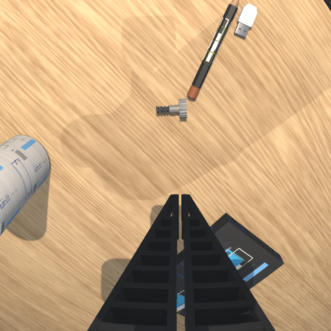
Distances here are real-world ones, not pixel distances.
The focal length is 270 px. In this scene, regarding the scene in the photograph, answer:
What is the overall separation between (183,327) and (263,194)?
291 millimetres

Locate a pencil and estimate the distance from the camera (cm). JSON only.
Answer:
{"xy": [213, 49], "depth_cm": 24.0}

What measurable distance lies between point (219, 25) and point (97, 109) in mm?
150

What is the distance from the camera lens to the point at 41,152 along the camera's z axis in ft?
0.924

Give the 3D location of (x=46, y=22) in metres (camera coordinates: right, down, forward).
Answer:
(-0.126, -0.147, 0.237)

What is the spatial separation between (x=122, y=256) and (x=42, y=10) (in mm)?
317

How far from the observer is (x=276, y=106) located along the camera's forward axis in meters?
0.269

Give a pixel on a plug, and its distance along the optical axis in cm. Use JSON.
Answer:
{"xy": [245, 20], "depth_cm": 22.8}

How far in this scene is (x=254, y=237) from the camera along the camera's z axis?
33.1 centimetres

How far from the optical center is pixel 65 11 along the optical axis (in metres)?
0.234

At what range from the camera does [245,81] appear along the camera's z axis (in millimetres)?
260

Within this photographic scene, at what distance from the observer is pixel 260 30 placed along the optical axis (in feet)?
0.781

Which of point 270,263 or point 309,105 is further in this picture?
point 270,263

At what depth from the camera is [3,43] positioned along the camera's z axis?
0.245m

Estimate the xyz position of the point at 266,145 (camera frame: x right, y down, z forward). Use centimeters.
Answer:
(11.2, -2.2, 28.8)

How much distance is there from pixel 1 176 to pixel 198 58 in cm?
21.5

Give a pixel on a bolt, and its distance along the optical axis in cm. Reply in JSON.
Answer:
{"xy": [174, 108], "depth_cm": 26.1}

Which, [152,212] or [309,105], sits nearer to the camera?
[309,105]

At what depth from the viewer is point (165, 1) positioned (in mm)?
230
